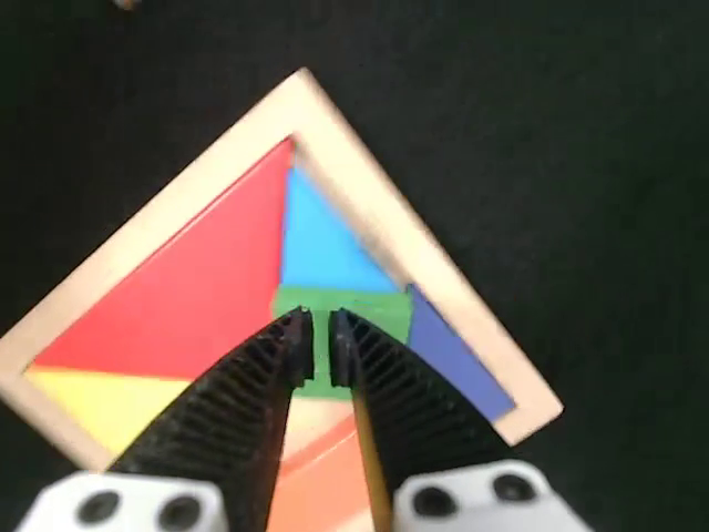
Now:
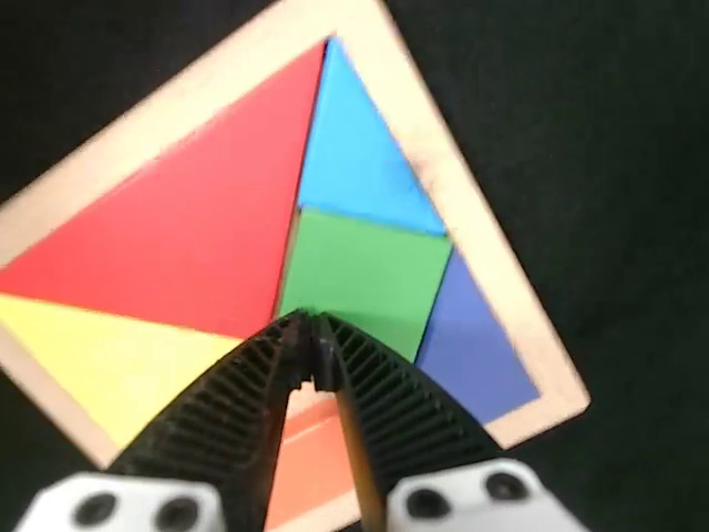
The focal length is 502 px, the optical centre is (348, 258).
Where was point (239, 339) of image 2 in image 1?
hidden
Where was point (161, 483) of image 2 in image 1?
on the gripper
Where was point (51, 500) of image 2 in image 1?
on the gripper
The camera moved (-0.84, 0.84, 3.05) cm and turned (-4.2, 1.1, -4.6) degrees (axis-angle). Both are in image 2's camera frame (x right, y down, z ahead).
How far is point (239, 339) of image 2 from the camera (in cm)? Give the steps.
Match in image 1: hidden, so can't triangulate
Depth ≈ 12.1 cm
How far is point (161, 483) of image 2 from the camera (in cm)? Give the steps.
Match in image 1: it moves with the camera, so can't triangulate
Depth ≈ 7.7 cm
